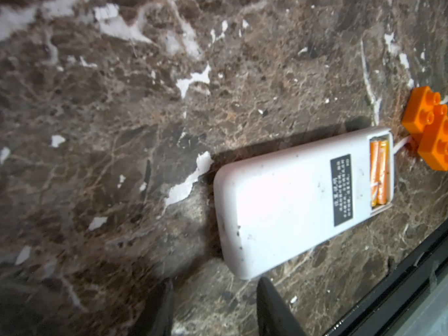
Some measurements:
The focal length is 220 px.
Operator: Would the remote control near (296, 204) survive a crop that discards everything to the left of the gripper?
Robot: Yes.
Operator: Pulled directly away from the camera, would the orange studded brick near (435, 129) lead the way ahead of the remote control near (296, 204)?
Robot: Yes.
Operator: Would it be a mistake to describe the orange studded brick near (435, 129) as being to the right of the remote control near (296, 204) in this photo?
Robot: No.
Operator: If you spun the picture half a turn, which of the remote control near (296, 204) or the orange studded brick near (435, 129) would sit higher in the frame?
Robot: The remote control.
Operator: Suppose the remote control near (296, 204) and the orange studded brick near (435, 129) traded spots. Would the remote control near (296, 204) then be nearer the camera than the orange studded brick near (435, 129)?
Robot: No.
